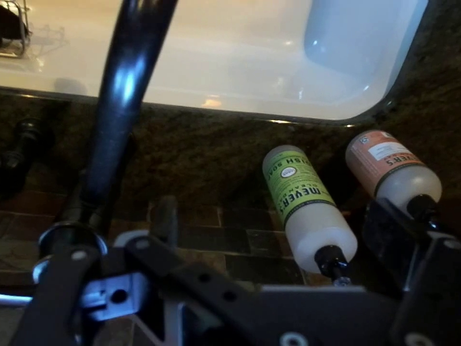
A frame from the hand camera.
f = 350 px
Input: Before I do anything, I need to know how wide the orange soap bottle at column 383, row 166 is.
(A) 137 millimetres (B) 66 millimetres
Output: (B)
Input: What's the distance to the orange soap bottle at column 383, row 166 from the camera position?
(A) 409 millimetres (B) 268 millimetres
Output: (A)
